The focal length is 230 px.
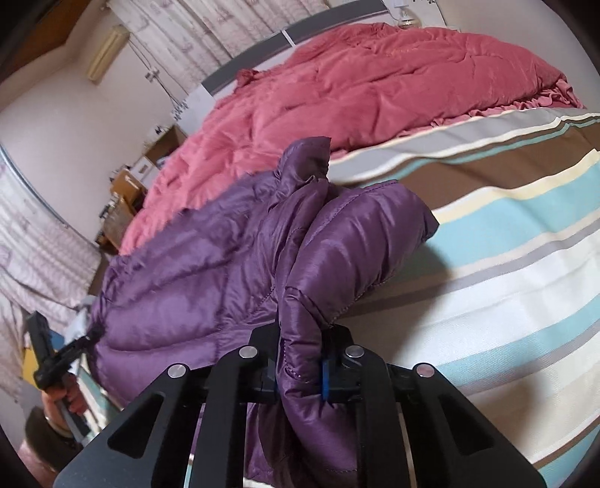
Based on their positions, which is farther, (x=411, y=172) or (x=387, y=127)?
(x=387, y=127)

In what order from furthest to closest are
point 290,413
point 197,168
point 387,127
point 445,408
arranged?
point 197,168 → point 387,127 → point 290,413 → point 445,408

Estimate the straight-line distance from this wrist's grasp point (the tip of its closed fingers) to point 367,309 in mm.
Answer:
55

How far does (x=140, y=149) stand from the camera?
206.0 centimetres

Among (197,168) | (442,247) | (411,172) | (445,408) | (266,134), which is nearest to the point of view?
(445,408)

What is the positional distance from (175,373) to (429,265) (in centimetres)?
16.3

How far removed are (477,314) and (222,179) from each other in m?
0.50

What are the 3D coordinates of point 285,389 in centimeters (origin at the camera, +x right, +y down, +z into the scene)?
(-0.5, 4.8, 7.1)

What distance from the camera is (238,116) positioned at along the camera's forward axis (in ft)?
2.11

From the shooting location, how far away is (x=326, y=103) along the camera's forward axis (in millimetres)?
427

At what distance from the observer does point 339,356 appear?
7.9cm

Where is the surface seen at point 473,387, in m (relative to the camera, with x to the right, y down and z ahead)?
(0.102, 0.080, 0.089)

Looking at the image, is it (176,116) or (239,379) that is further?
(176,116)

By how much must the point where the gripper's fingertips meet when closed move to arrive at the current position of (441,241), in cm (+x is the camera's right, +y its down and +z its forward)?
(10.5, -4.4, 2.1)

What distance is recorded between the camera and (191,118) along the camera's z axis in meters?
1.93

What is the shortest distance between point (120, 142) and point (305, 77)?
2439 mm

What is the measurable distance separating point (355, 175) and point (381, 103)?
27.1cm

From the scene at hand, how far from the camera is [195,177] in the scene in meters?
0.56

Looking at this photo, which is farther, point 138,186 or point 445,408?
point 138,186

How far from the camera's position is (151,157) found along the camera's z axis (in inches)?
73.42

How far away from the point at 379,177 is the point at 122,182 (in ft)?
7.45

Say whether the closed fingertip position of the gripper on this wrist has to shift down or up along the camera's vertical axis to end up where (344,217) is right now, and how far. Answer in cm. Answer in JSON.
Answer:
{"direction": "up", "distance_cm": 5.2}

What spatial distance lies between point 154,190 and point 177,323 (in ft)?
2.92

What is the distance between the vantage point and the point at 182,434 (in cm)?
4.5

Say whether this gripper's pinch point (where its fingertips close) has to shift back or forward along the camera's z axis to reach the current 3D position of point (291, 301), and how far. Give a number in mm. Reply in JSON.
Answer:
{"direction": "back", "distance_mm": 43}

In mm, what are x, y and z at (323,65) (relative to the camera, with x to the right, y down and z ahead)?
(87, -684, 640)

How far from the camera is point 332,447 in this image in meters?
0.06
